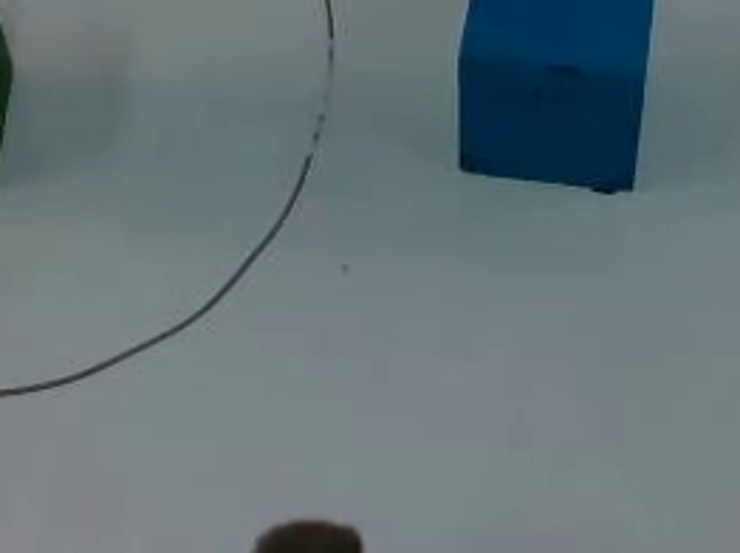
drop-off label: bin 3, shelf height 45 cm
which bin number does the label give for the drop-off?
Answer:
bin 3
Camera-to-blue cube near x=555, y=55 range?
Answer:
~435 mm.
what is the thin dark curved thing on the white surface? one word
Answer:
line
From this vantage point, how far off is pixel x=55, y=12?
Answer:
~534 mm.
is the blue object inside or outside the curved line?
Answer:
it's sitting outside the curved line, to the right of it.
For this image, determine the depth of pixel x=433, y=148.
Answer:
~487 mm.
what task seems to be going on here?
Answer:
it looks like blocks are being moved around on a white surface with a curved line drawn on it.
